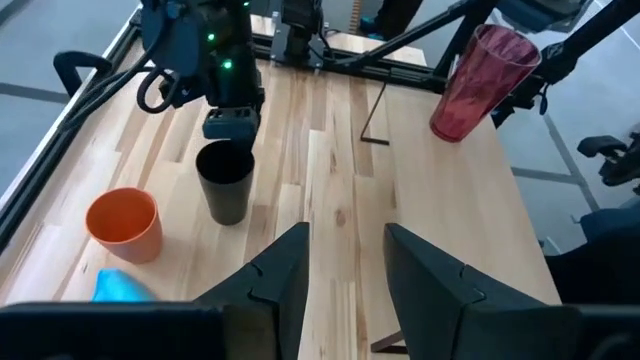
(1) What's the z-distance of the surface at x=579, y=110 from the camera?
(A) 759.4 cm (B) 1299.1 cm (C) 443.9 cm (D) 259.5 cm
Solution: D
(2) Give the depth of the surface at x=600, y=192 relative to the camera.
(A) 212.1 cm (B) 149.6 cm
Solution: A
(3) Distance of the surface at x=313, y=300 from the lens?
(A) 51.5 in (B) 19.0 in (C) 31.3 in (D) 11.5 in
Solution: B
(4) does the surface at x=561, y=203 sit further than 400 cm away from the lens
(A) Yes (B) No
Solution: B
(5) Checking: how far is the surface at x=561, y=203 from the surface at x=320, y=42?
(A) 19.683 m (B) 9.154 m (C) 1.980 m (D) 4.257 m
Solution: C
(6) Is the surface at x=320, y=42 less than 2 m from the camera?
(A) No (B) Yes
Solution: B
